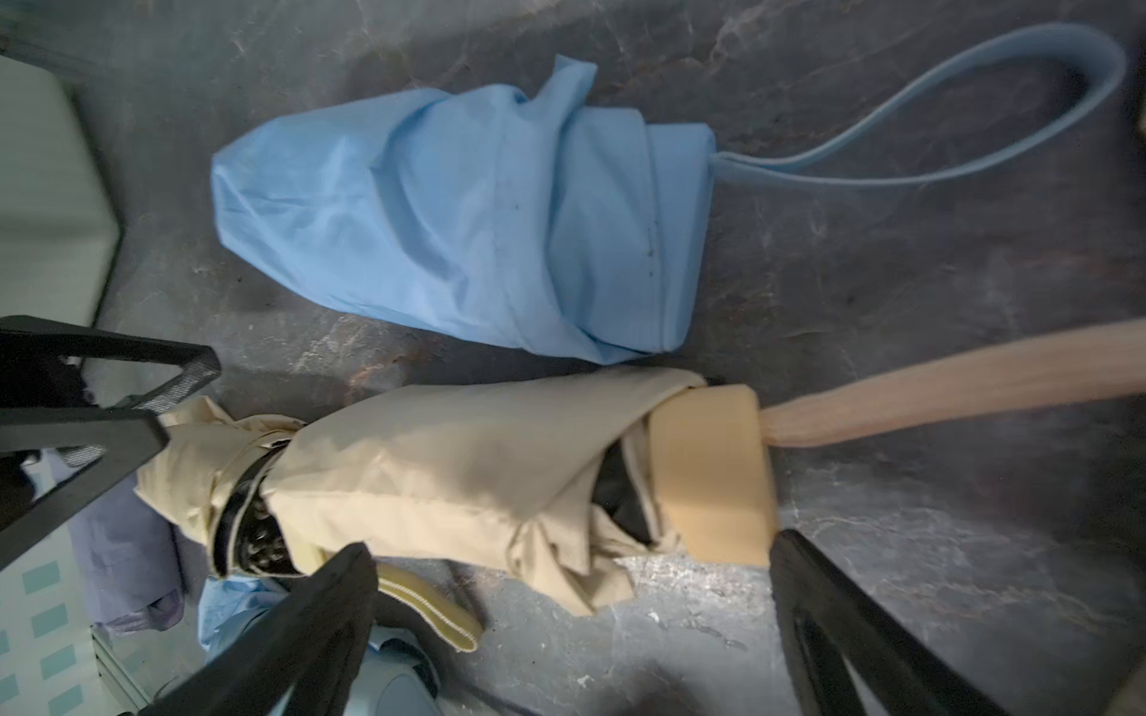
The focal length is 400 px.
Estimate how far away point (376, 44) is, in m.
0.182
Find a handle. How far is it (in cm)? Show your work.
Pixel: (1036, 38)
Edge pixels: (907, 85), (946, 179)
Size in pixels = sqrt((946 - 907)^2 + (179 - 85)^2) = 102 px
True size: about 2.3 cm
Depth = focal length * true size / size in pixels = 400 * 2.3 / 102 = 9.0 cm
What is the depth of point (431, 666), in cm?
20.6
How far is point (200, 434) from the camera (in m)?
0.228
